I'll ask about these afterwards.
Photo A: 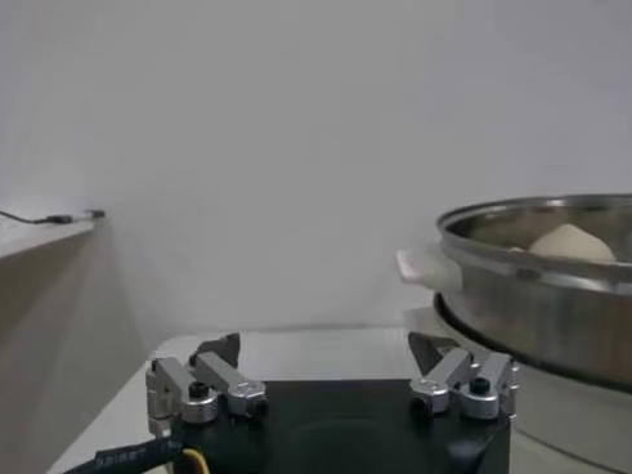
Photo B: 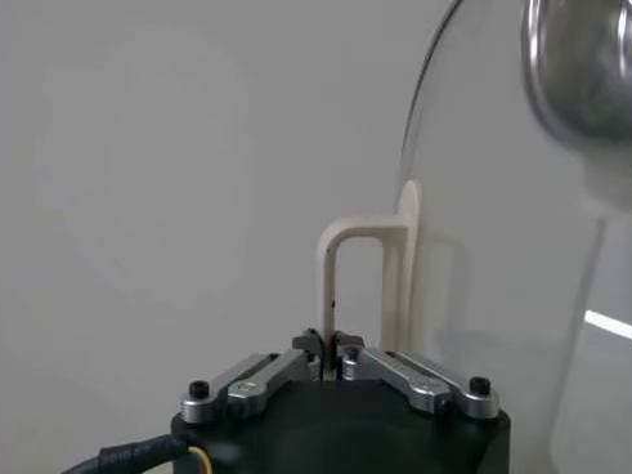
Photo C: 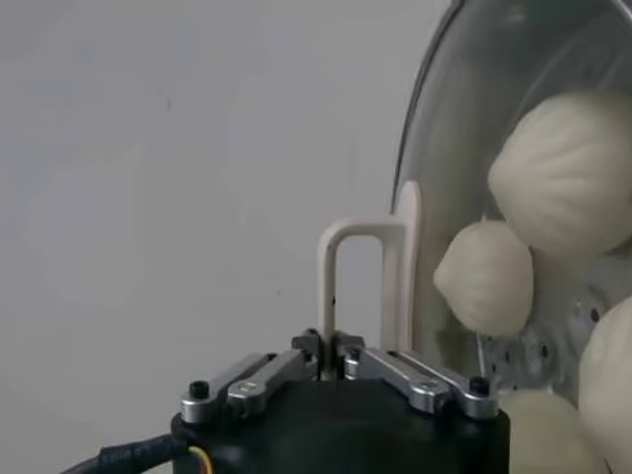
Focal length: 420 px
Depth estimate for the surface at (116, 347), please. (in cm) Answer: 53.1 cm
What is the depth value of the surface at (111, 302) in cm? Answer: 52.3 cm
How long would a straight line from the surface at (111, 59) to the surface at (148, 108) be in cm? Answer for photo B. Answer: 7.4 cm
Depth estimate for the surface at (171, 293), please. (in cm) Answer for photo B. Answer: 57.8 cm
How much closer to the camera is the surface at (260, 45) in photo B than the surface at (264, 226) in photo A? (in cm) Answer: 16.4 cm
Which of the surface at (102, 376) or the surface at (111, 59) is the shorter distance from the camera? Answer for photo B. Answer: the surface at (111, 59)
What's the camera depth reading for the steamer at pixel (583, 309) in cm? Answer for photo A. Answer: 24.0 cm
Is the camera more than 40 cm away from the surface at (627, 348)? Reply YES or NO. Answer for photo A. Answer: NO
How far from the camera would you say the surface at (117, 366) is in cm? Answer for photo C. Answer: 53.5 cm
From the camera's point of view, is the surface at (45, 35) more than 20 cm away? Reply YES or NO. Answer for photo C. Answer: YES
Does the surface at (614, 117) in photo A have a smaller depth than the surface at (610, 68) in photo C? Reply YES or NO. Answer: NO
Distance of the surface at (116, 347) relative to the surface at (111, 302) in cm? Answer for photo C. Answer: 6.0 cm
